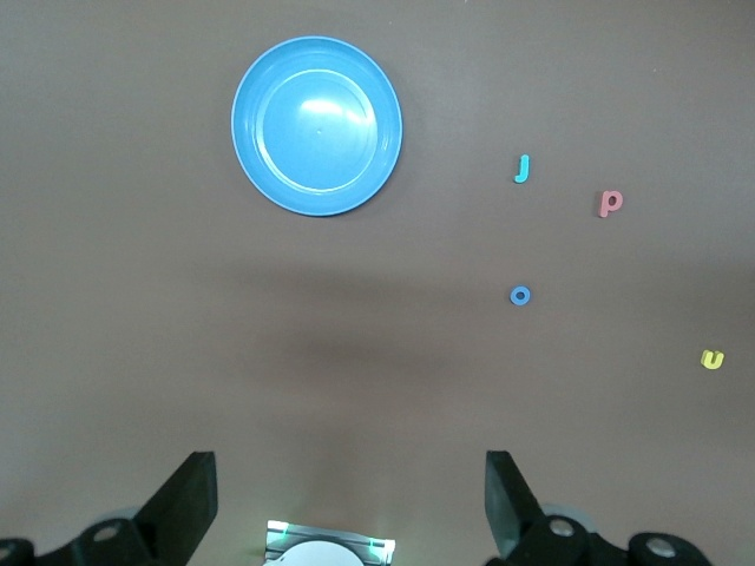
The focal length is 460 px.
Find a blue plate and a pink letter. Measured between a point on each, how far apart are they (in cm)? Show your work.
Blue plate: pixel (315, 114), depth ≈ 54.1 cm
Pink letter: pixel (611, 199), depth ≈ 56.3 cm
Gap across the image ≈ 37.6 cm
Depth gap = 56.3 − 54.1 = 2.2 cm
Straight-line distance = √(gap across the image² + depth gap²) = √(37.6² + 2.2²) = 37.7 cm
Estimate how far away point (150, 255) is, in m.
0.590
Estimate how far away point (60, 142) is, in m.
0.559
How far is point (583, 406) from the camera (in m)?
0.628
